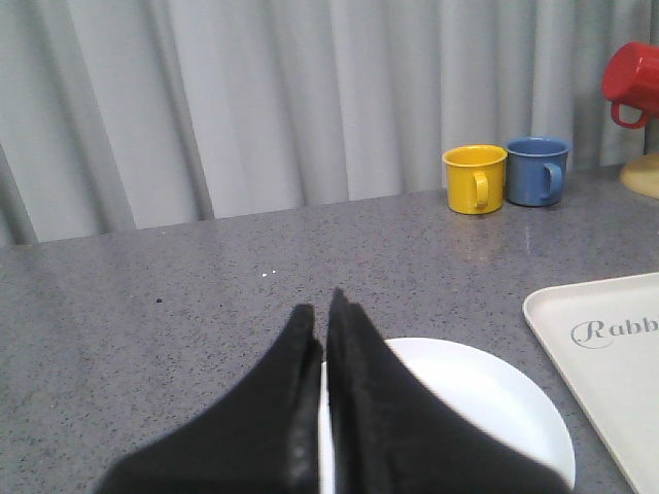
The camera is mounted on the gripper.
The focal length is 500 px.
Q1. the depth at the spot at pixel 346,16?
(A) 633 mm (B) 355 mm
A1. A

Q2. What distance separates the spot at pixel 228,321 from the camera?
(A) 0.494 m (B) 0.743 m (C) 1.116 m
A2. A

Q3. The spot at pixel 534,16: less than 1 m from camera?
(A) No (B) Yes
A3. B

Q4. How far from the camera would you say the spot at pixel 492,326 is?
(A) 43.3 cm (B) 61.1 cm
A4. A

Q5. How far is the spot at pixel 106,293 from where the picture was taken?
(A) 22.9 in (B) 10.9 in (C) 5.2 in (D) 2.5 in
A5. A

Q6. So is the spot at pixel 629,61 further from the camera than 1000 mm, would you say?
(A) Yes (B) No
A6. B

